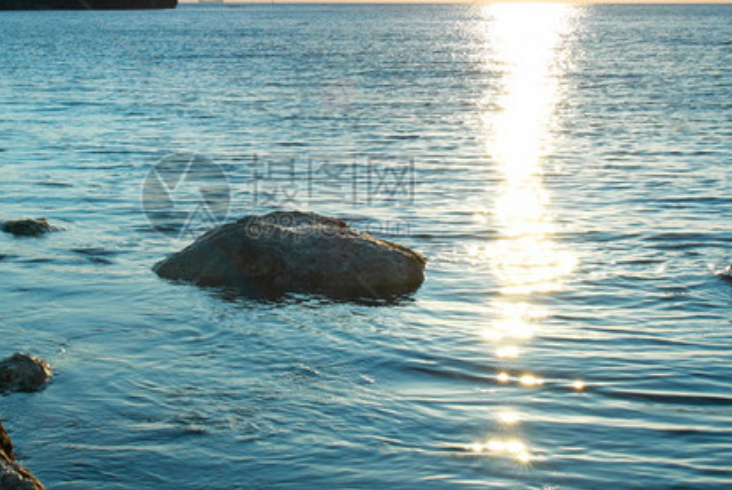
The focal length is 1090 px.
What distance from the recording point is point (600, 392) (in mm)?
9489

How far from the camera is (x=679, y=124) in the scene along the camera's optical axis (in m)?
33.1

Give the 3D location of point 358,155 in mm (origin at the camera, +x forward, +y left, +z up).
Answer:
(25908, 180, 2129)

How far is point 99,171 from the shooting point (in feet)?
74.0

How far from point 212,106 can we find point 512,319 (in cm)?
2803

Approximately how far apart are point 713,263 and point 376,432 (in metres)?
7.61

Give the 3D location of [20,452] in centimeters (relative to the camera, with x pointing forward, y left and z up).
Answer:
(791, 255, -153)

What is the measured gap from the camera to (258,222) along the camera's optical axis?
13.3m

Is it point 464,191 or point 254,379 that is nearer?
point 254,379

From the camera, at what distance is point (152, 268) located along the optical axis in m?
13.9

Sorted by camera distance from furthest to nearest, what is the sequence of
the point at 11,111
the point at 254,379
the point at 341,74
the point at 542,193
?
the point at 341,74 > the point at 11,111 > the point at 542,193 > the point at 254,379

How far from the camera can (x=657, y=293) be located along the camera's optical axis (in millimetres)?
12959

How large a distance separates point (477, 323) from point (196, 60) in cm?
5942

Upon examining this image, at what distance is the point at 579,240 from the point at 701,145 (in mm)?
13150

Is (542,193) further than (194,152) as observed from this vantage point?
No

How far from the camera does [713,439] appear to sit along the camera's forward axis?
8.48 meters

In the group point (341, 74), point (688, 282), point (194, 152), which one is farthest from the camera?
point (341, 74)

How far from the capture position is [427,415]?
8.86 metres

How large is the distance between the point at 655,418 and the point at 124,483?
421 cm

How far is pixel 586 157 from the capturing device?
25.7 meters

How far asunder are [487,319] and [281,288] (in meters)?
2.50

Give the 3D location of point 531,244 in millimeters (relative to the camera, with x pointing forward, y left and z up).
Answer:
(15564, -2318, 21)
